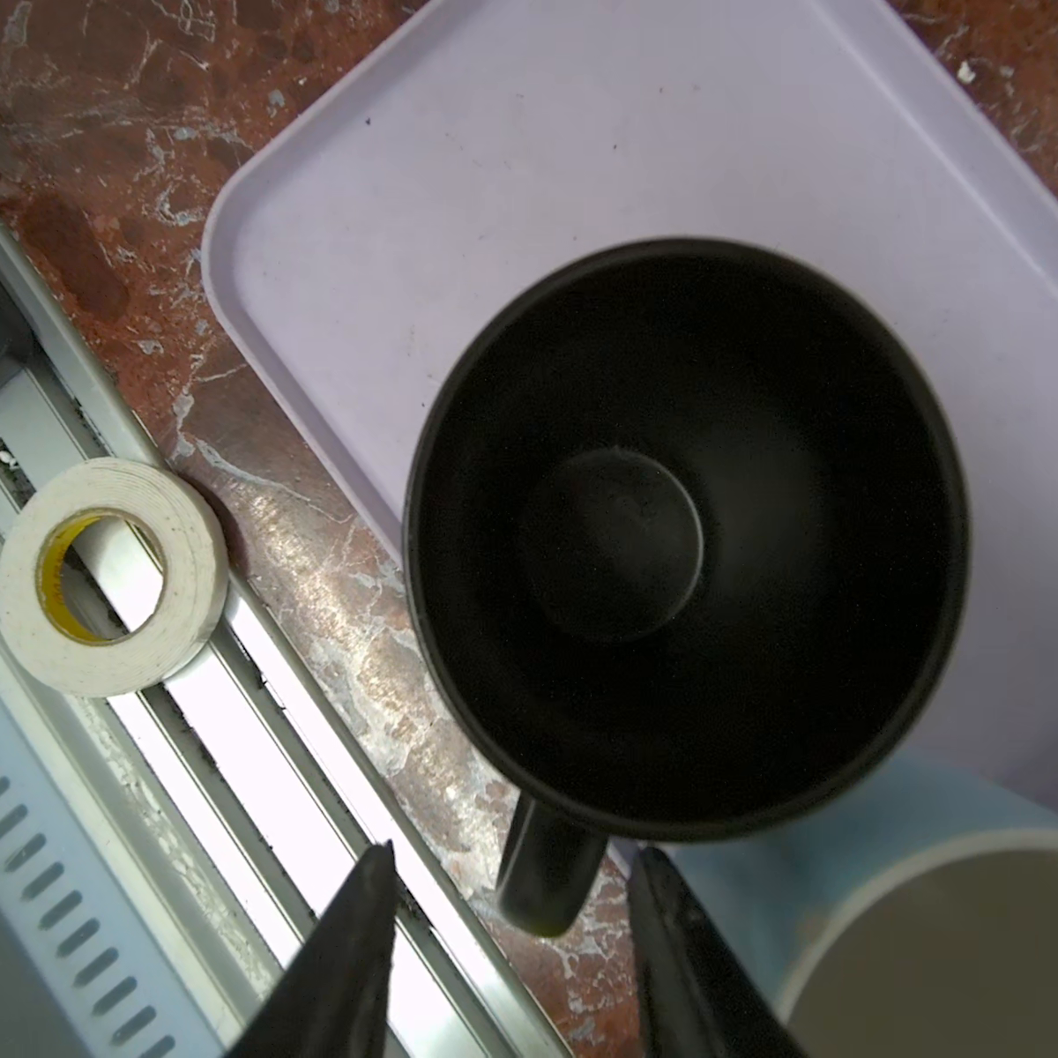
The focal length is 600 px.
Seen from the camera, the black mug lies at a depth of 18.7 cm.
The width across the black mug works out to 8.8 cm.
